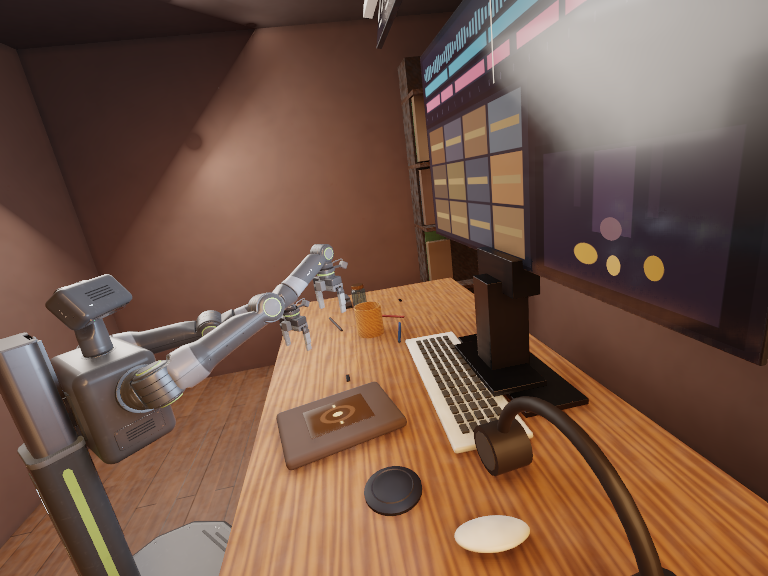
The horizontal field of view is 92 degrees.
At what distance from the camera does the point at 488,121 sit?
3.799 ft

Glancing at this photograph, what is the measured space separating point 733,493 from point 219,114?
3254mm

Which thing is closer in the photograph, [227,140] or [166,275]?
[227,140]

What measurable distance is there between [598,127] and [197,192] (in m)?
2.858

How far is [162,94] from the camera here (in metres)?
2.641

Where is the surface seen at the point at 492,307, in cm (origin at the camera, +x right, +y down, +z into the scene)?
(35.4, 6.4, 120.1)

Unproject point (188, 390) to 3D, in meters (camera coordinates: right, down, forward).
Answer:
(-1.630, 0.854, 3.068)

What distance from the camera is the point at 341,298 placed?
1.329 metres

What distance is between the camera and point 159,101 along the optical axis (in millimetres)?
2650

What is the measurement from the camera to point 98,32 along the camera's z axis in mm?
2370

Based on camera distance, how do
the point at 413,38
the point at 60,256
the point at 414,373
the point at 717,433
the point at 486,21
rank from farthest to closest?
the point at 413,38
the point at 60,256
the point at 717,433
the point at 414,373
the point at 486,21

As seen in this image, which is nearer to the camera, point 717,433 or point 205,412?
point 717,433

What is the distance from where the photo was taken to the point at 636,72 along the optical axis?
61.5 cm

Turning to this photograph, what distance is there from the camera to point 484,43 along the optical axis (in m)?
1.099

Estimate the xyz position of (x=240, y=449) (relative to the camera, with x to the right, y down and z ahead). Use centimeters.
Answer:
(-88.1, 99.1, 225.9)

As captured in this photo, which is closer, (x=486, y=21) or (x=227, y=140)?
(x=486, y=21)

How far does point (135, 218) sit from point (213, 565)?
2.519 m

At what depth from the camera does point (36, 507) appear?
2020 millimetres

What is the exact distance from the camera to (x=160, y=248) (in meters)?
2.908

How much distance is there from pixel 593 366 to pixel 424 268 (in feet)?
4.589

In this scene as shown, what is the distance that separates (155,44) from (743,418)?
3.954 meters

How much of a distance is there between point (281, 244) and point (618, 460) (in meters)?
2.699

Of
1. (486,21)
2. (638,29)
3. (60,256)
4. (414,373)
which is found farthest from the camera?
(60,256)
